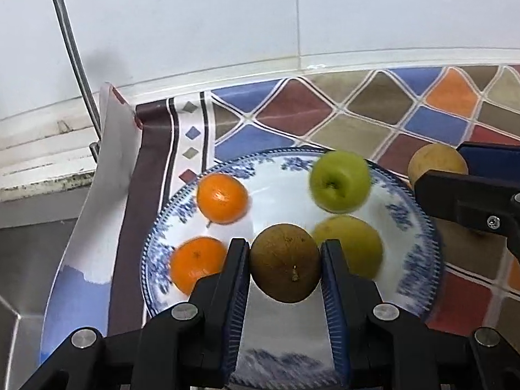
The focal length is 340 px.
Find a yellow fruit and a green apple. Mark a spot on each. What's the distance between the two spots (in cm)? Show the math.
Yellow fruit: pixel (360, 240), depth ~ 19.5 cm
Green apple: pixel (338, 177), depth ~ 24.6 cm
Difference in the image plane ~ 3.6 cm
Depth difference = 24.6 - 19.5 = 5.1 cm
Straight-line distance = sqrt(difference in the image plane**2 + depth difference**2) = sqrt(3.6**2 + 5.1**2) = 6.2 cm
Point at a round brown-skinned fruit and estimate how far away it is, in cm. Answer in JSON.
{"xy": [286, 269], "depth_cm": 11.0}
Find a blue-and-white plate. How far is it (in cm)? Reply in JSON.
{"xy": [283, 346], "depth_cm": 17.9}
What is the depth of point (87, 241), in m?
0.237
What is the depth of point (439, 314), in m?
0.192
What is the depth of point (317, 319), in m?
0.195
